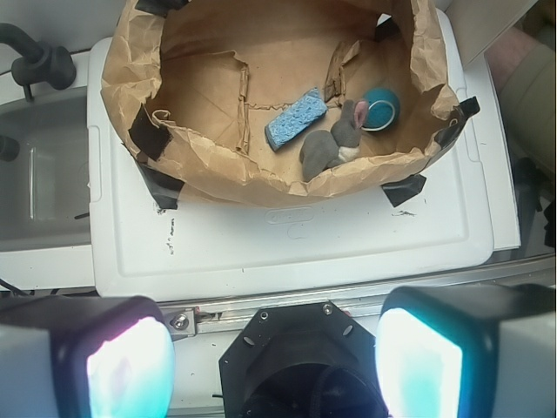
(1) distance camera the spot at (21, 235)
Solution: 31.6 cm, roughly.
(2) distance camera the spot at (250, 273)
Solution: 29.1 cm, roughly.
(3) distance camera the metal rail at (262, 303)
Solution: 28.8 cm, roughly.
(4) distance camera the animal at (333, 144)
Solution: 25.6 cm, roughly.
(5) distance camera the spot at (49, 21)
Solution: 27.4 cm, roughly.
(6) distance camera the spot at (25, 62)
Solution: 28.7 cm, roughly.
